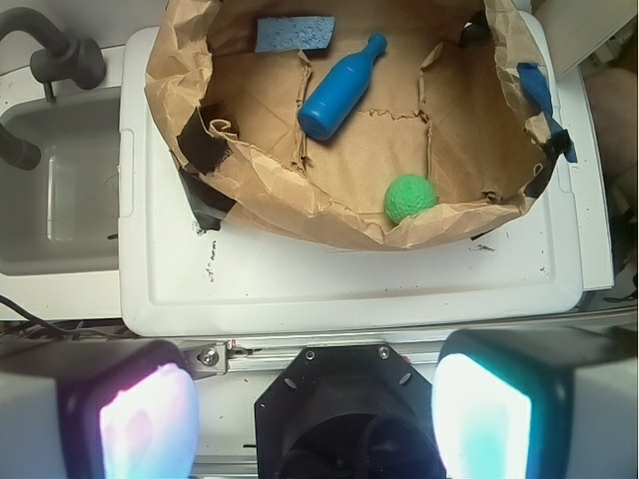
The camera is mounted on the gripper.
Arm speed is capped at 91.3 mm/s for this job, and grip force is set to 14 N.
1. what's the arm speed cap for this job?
The arm speed cap is 91.3 mm/s.
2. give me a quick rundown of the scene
An open brown paper bag sits on a white plastic surface, with a blue bottle-shaped object, a green textured ball and a blue rectangular block inside. There's a grey sink with a dark faucet on the left. The gripper's glowing fingers show at the bottom of the frame.
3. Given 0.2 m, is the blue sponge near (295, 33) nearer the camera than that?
no
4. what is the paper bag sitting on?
The brown paper bag is on a white plastic surface that looks like a lid.
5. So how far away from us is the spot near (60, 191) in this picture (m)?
0.376 m
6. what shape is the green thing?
It's round, like a ball.
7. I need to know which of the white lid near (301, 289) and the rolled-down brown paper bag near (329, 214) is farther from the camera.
the white lid
